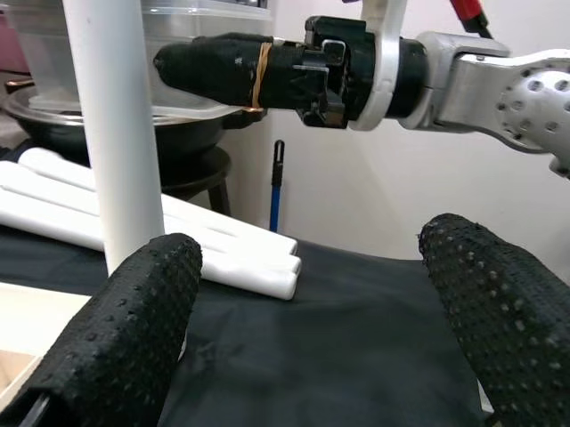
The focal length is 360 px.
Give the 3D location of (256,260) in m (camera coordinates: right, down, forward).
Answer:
(-0.030, 0.051, 0.362)

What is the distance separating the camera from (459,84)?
20.6 centimetres

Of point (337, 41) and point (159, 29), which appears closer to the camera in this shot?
point (337, 41)

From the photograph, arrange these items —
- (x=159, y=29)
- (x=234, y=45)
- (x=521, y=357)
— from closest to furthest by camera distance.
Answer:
(x=521, y=357)
(x=234, y=45)
(x=159, y=29)

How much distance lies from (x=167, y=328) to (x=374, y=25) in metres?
0.190

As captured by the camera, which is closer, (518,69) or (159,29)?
(518,69)

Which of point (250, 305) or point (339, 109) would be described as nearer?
point (339, 109)

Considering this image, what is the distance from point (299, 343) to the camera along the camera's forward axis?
301 millimetres

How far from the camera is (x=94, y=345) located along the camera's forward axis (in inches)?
2.24

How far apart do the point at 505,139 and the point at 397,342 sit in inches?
7.58

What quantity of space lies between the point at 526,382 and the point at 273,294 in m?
0.292

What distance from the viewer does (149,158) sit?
209 millimetres

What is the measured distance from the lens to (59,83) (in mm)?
572

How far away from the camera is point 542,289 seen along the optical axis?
0.215 ft

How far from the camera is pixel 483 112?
208 millimetres

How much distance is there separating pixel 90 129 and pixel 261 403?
206mm

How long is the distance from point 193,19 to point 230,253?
332 millimetres

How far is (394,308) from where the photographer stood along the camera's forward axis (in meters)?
0.356

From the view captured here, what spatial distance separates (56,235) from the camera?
1.228 feet

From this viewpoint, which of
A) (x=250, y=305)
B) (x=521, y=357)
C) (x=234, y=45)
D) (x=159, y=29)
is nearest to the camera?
(x=521, y=357)

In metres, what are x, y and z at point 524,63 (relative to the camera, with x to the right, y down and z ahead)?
(0.127, -0.077, 0.192)

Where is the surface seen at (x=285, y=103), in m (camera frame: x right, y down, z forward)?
(-0.001, -0.058, 0.199)
